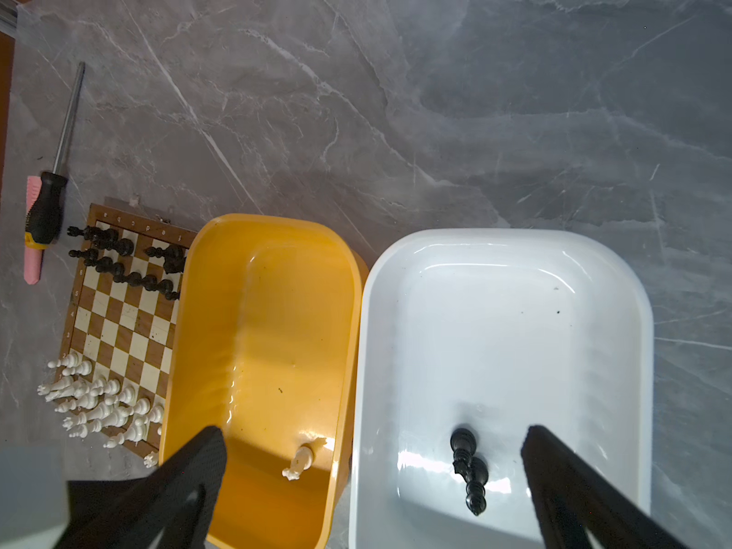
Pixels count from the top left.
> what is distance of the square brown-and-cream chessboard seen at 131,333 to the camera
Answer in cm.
approx. 36.1 cm
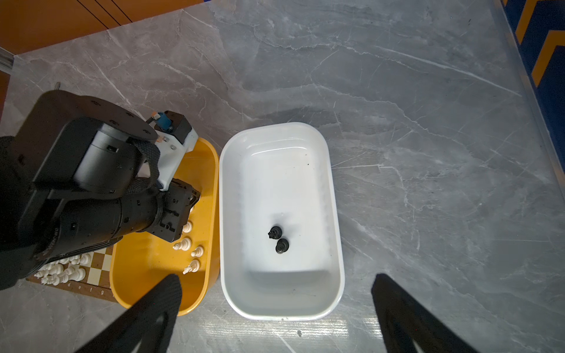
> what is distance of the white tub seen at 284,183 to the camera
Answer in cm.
approx. 34.3 cm
